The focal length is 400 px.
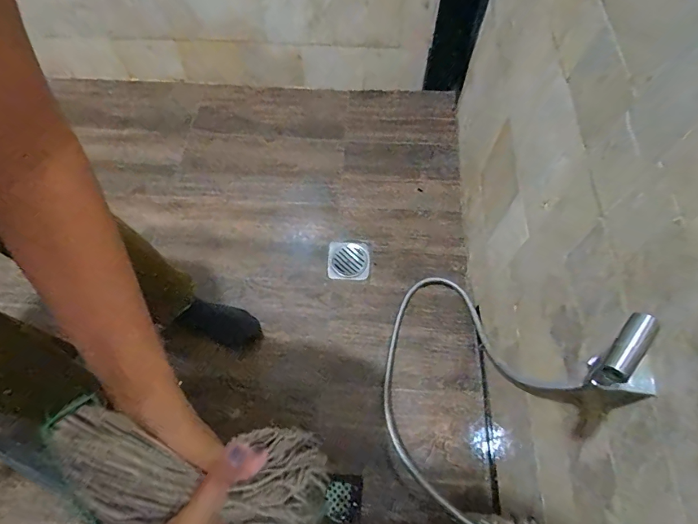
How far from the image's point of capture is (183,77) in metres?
1.35

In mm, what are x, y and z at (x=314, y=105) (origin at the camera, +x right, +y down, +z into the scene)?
(-116, -533, 1365)

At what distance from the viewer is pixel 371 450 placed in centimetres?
87.1

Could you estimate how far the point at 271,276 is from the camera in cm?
104.7

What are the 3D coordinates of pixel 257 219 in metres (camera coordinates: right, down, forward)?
(-0.260, -0.119, 1.137)

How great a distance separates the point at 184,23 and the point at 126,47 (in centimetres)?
21.1

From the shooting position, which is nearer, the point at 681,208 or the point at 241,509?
the point at 241,509

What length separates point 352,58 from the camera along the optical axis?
1.29 metres

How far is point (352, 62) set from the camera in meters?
1.30

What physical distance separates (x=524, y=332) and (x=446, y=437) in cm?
30.7

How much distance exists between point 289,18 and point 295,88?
0.764ft

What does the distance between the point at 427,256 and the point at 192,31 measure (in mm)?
999

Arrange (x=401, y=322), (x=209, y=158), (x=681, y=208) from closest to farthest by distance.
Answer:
1. (x=681, y=208)
2. (x=401, y=322)
3. (x=209, y=158)

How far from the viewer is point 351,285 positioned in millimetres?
1052

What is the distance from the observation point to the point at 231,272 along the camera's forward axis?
1.04 meters

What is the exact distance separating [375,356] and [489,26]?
32.92 inches

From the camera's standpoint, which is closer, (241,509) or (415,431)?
(241,509)

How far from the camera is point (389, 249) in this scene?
3.617ft

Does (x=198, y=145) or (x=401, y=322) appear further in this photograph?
(x=198, y=145)

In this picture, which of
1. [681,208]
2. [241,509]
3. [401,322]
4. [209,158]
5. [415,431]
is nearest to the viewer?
[241,509]

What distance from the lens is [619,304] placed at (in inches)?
17.82

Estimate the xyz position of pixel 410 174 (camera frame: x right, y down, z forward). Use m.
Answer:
(0.186, -0.266, 1.218)

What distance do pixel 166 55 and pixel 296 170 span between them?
0.58 meters
